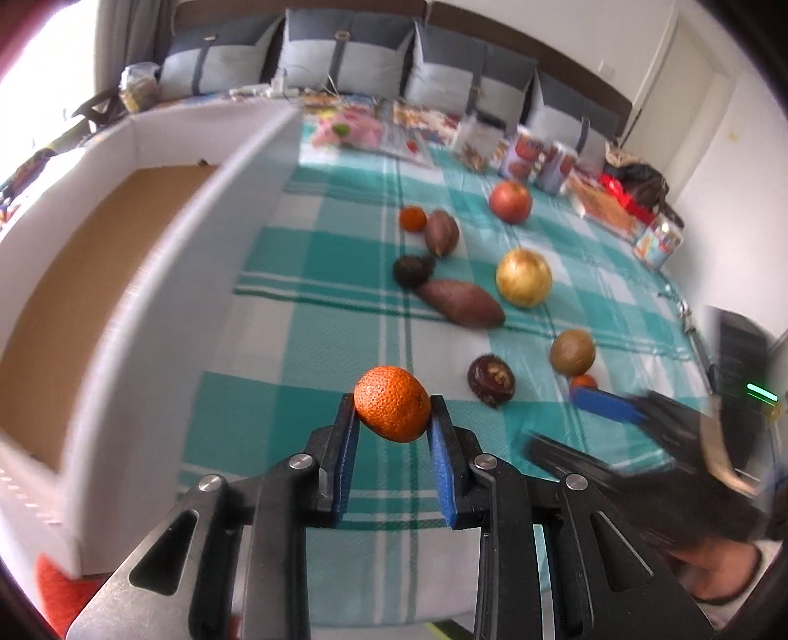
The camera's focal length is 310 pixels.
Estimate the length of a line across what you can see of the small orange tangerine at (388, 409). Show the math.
True span ≈ 2.6 cm
Opposite edges: (371, 430), (414, 378)
Span in the image = √((414 − 371)² + (430 − 378)²) = 67 px
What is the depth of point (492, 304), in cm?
26.4
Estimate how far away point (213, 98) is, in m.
0.799
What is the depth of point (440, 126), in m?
0.911
